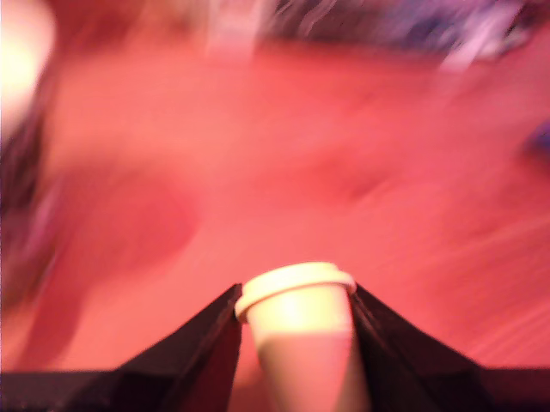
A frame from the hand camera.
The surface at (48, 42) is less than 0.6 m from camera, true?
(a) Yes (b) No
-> a
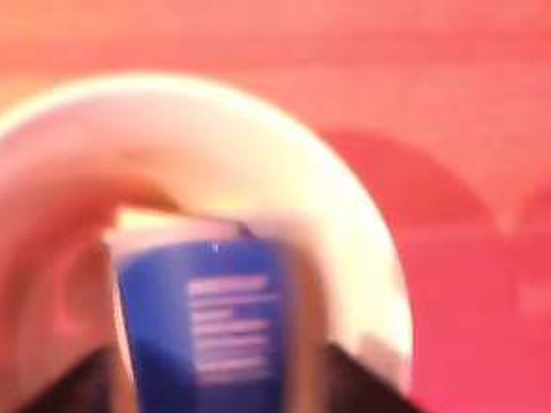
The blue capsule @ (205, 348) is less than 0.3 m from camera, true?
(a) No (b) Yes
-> b
